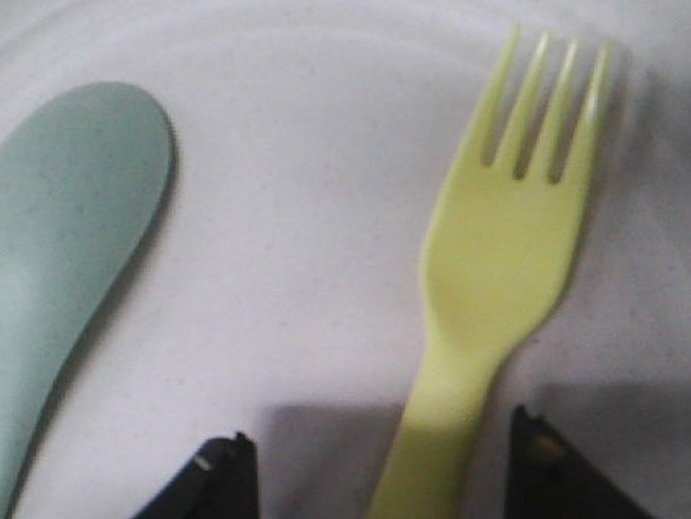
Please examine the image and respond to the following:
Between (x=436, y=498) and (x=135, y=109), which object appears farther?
(x=135, y=109)

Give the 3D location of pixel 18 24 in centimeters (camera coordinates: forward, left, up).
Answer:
(15.0, 6.4, 4.6)

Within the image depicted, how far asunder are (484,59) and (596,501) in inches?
3.33

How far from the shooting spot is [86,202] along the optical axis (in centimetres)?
13.8

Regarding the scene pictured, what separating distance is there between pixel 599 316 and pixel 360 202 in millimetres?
49

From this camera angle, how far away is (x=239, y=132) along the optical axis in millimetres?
148

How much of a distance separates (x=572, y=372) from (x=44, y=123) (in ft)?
0.359

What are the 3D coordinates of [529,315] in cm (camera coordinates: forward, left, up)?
(12.7, -3.2, -1.0)

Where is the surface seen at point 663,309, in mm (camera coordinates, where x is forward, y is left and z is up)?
(130, -56, -9)

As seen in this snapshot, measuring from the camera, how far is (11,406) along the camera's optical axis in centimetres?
13.9

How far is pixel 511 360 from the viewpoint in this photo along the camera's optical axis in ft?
0.438

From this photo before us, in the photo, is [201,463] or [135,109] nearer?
[201,463]

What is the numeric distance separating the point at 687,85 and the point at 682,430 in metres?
0.058

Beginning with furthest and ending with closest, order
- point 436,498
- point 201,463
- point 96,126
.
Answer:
1. point 96,126
2. point 436,498
3. point 201,463

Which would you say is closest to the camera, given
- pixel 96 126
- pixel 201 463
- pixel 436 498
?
pixel 201 463

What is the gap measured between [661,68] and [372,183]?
0.176 ft

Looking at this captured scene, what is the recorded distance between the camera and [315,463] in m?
0.136

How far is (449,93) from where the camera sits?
14.1 centimetres

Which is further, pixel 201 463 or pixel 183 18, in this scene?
pixel 183 18

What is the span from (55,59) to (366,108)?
0.207ft

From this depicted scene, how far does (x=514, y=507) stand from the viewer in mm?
86

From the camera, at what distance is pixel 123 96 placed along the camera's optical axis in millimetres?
149

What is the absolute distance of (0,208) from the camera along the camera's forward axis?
0.140 metres
